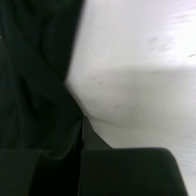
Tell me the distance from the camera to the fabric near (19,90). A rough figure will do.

It's roughly 180 mm from the lens.

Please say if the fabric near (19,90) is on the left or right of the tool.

It's left for the fabric near (19,90).

